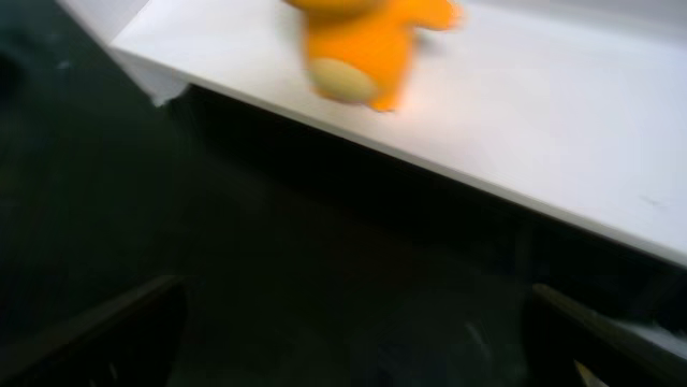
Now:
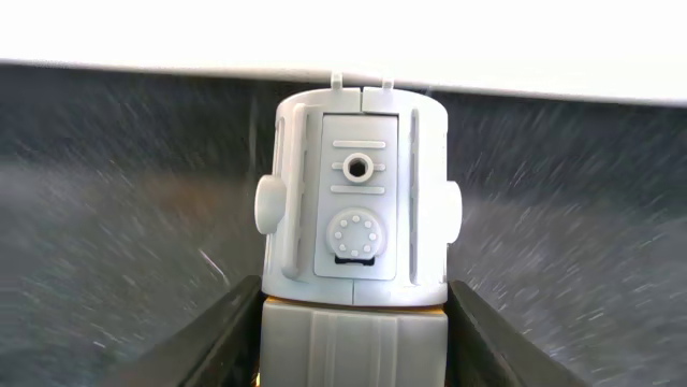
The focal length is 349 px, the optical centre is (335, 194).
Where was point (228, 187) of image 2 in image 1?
[491, 264]
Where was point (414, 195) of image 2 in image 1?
out of view
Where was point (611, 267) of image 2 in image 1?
out of view
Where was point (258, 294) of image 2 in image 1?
on the gripper
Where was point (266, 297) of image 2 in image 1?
on the gripper
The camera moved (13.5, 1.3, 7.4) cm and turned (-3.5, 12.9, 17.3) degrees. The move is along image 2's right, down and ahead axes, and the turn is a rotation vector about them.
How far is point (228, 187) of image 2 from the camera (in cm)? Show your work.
In image 1: (491, 264)
Lens distortion: small
Corrected for the turn = (491, 264) rotated by (3.5, -12.9, -17.3) degrees = (414, 204)
Parallax in x = 414 − 228 = 186 px
Pixels from centre = 414 − 335 = 79 px
Depth = (focal length × move right − pixels from centre × move ahead) / parallax = (349 × 13.5 − 79 × 7.4) / 186 = (4711.5 − 584.6) / 186 = 4126.9 / 186 = 22.2 cm
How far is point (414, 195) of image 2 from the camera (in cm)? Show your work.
In image 1: out of view, so can't triangulate
Depth ≈ 8.1 cm
